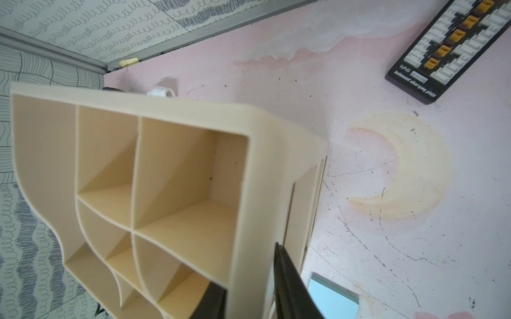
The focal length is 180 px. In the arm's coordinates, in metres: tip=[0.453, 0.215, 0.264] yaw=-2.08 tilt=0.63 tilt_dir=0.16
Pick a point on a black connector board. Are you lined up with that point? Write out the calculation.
Black connector board: pixel (417, 71)
Where the gripper would land, going straight down: (311, 190)
Error right in the image ≈ 0.138 m
Error up in the image ≈ 0.161 m
Image right, in the arm's axes = (cos(yaw), sin(yaw)) = (cos(-2.08), sin(-2.08)) = (-0.487, -0.873)
Image up, in the arm's axes = (-sin(yaw), cos(yaw)) = (0.873, -0.487)
Move = error right * image right + error up * image up = 0.138 * (-0.487, -0.873) + 0.161 * (0.873, -0.487) = (0.073, -0.199) m
New position = tip + move = (0.453, 0.215) + (0.073, -0.199) = (0.526, 0.016) m
Distance to move = sqrt(0.073^2 + (-0.199)^2) = 0.212 m
Lined up (within 0.02 m)? 0.212 >= 0.02, so no
